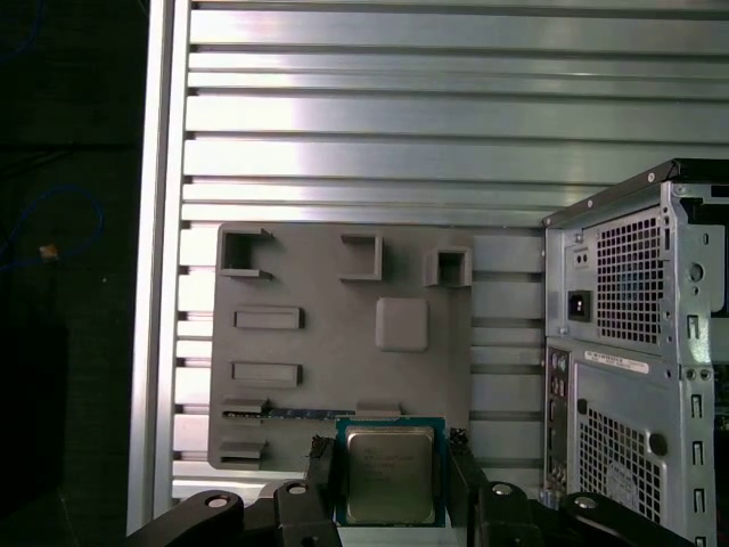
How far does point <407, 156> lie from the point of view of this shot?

about 39.5 cm

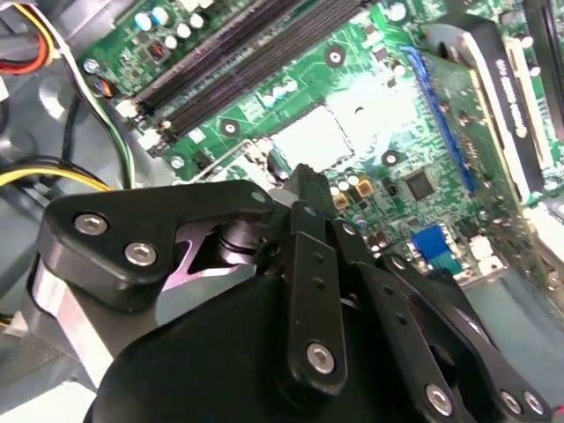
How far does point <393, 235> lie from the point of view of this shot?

about 26.3 cm

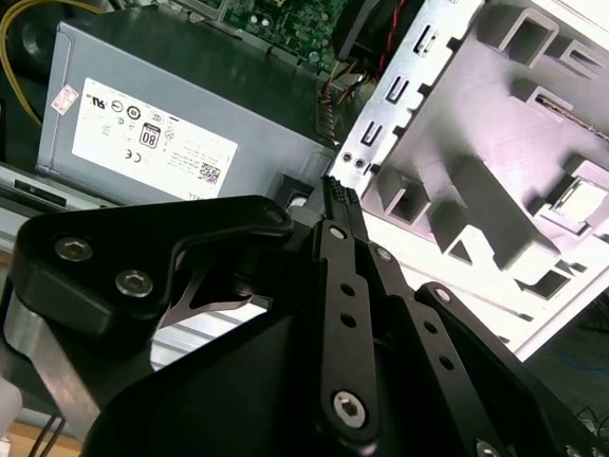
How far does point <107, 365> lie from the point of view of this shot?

about 7.1 cm

